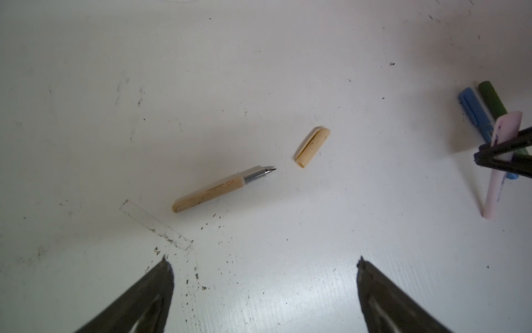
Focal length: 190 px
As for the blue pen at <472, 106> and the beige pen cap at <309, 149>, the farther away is the blue pen.
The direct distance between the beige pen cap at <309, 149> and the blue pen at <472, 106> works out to 26.7 centimeters.
